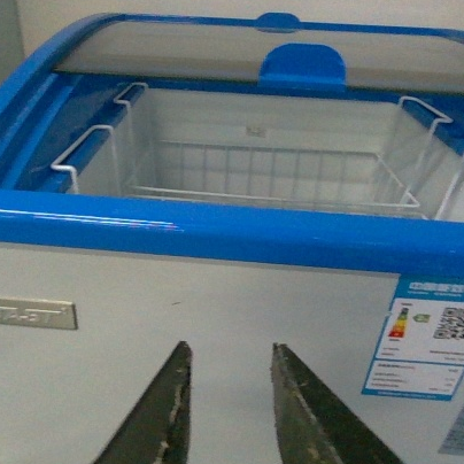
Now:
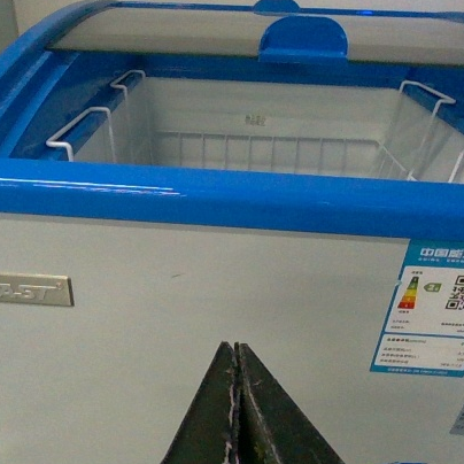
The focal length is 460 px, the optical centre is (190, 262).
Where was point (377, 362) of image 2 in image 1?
[368, 385]
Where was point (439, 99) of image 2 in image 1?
[436, 117]
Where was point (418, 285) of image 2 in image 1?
[408, 316]
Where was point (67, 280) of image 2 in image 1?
[71, 306]
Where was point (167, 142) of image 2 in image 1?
[168, 152]
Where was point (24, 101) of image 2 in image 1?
[30, 125]
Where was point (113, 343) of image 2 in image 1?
[114, 364]
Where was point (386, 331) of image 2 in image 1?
[377, 357]
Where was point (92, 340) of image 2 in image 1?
[94, 361]
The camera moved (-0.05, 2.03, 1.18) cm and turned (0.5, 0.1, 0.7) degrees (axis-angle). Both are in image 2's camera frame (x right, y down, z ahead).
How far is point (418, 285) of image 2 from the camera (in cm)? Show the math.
In image 1: (408, 316)
Lens distortion: small
With the camera's turn undone = (408, 316) rotated by (-0.5, -0.1, -0.7) degrees = (408, 317)
Disparity in y = 317 - 285 = 32 px
Pixels from centre = 317 - 262 = 55 px
Depth = (focal length * move down - pixels from centre * move ahead) / disparity = (460 * 2.03 - 55 * 1.18) / 32 = (933.8 - 64.9) / 32 = 868.9 / 32 = 27.2 cm
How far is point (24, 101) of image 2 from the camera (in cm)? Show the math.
In image 1: (30, 125)
Lens distortion: small
With the camera's turn undone = (30, 125) rotated by (-0.5, -0.1, -0.7) degrees = (28, 131)
Disparity in y = 131 - 101 = 30 px
Pixels from centre = 131 - 262 = -131 px
Depth = (focal length * move down - pixels from centre * move ahead) / disparity = (460 * 2.03 - (-131) * 1.18) / 30 = (933.8 - (-154.58)) / 30 = 1088.38 / 30 = 36.3 cm
